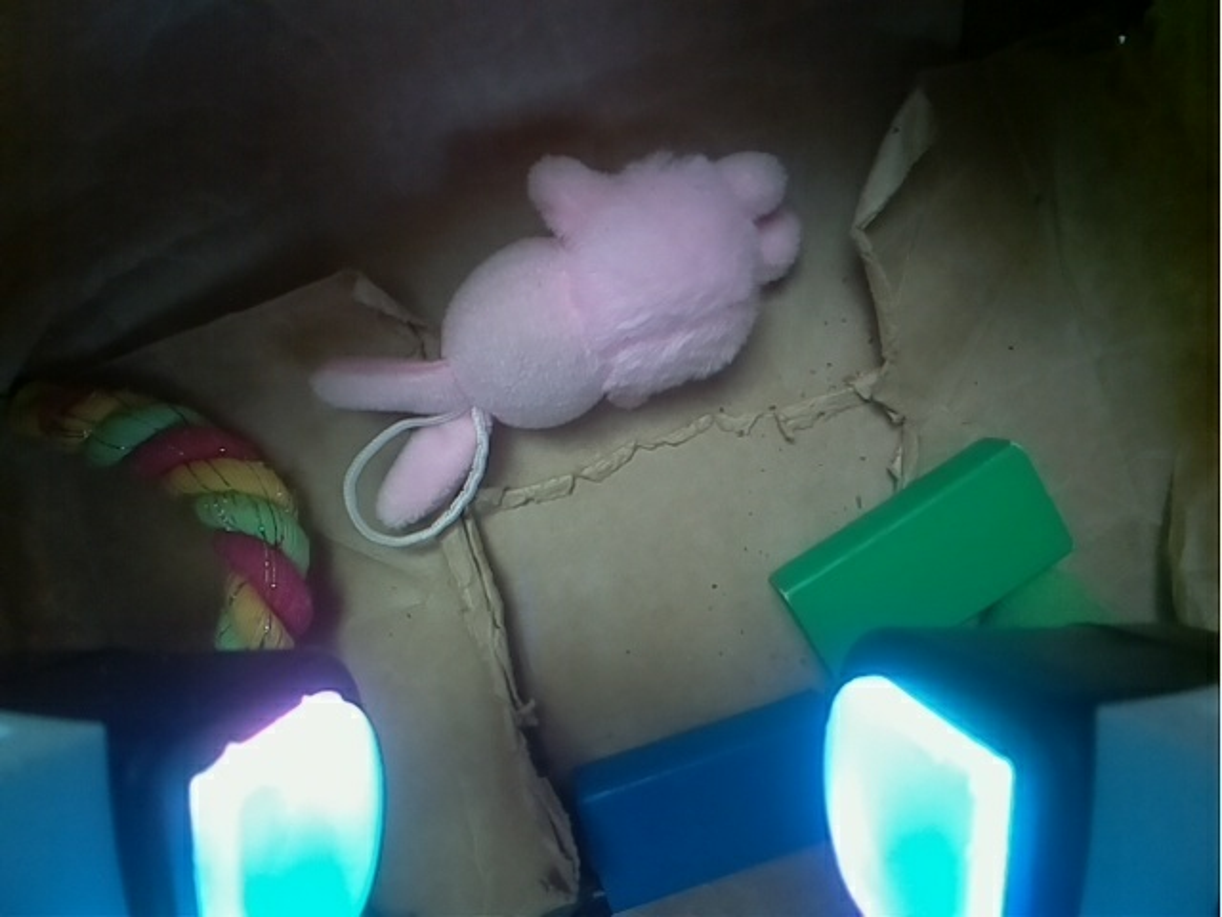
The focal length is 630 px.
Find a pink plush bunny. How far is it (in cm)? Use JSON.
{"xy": [611, 304], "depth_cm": 11.6}
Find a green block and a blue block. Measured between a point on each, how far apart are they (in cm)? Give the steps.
Green block: at (917, 554), depth ≈ 13.6 cm
Blue block: at (707, 803), depth ≈ 13.8 cm
Offset in the image plane ≈ 7.2 cm
Depth offset = 13.8 − 13.6 = 0.2 cm
Total distance = √(offset in the image plane² + depth offset²) = √(7.2² + 0.2²) = 7.2 cm
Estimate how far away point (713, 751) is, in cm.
13.9
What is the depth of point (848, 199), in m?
0.149
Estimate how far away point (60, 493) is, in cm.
13.9
